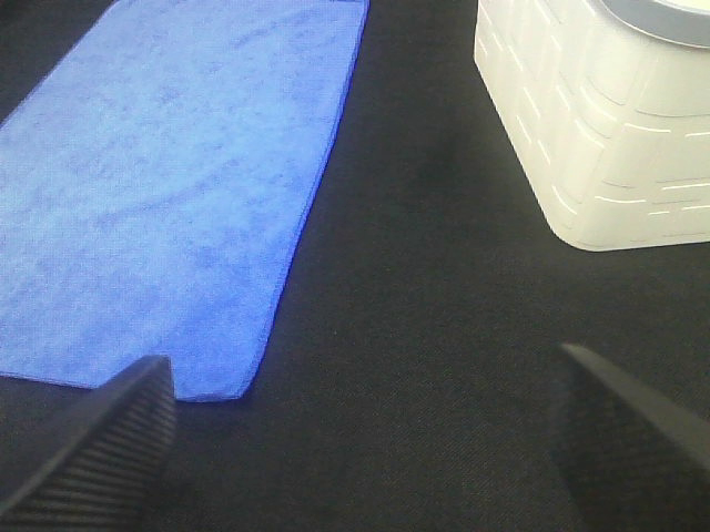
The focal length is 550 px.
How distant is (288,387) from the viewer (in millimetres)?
365

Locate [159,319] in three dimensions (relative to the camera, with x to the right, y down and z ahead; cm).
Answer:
(-14.0, 5.2, 39.7)

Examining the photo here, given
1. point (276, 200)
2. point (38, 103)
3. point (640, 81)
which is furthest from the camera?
point (38, 103)

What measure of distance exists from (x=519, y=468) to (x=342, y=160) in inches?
11.54

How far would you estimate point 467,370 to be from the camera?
372 millimetres

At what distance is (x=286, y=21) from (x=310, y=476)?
515 millimetres

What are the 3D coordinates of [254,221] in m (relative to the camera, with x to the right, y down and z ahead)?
(-0.083, -0.021, 0.457)

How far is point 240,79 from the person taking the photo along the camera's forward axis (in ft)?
1.907

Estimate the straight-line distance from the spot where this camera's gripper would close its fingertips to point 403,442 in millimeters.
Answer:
240

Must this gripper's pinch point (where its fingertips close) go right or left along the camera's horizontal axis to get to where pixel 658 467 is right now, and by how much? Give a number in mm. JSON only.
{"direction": "right", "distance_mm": 44}

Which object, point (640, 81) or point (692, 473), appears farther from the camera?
point (640, 81)

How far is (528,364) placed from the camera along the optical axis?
375 mm

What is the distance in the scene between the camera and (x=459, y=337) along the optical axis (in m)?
0.388

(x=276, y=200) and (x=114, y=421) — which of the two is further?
(x=276, y=200)

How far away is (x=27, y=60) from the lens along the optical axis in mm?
601

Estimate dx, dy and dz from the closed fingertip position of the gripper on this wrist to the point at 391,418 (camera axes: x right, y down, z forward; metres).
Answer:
(0.022, 0.077, 0.231)

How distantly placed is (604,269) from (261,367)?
265 mm

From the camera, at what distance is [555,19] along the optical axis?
14.99 inches

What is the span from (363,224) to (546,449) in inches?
8.38

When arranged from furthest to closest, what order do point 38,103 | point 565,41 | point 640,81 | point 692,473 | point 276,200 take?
point 38,103, point 276,200, point 565,41, point 640,81, point 692,473

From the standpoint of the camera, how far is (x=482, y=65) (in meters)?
0.577

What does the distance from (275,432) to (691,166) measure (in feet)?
1.039

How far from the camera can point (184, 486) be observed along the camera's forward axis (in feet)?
1.070

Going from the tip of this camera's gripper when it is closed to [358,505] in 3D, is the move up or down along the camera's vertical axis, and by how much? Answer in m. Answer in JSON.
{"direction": "down", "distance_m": 0.117}

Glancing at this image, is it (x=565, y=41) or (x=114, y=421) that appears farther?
(x=565, y=41)

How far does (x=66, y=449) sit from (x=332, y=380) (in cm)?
29.5

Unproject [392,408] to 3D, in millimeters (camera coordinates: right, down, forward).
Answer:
(24, 103, 356)
